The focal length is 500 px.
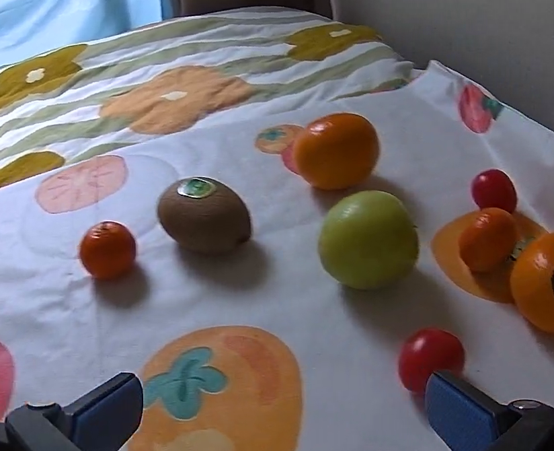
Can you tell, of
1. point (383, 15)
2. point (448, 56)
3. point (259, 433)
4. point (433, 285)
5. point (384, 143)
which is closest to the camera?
point (259, 433)

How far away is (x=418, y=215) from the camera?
0.329m

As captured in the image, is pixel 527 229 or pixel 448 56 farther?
pixel 448 56

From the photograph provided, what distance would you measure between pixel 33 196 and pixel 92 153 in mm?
415

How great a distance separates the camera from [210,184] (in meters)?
0.311

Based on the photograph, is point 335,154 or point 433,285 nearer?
point 433,285

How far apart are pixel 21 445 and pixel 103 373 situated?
0.606 ft

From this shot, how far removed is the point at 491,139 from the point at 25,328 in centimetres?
37.3

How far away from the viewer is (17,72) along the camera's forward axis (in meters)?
1.146

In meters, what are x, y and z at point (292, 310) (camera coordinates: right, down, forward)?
(0.008, 0.047, 0.273)

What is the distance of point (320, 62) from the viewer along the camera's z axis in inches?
39.13

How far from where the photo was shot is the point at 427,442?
20.5 centimetres

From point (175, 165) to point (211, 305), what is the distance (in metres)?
0.162

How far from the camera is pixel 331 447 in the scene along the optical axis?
208 mm

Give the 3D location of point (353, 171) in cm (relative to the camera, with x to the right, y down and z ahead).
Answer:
(5.2, -3.7, 33.7)

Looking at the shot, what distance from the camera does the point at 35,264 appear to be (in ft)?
1.049

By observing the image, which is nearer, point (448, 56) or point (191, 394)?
point (191, 394)

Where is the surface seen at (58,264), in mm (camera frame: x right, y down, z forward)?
(-148, 25, 318)

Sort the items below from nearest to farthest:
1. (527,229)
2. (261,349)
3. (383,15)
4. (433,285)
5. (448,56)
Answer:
(261,349), (433,285), (527,229), (448,56), (383,15)

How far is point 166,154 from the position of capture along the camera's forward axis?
1.372 feet

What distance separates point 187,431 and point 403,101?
0.363 metres

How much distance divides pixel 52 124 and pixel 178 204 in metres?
0.727

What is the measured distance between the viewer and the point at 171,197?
0.306m
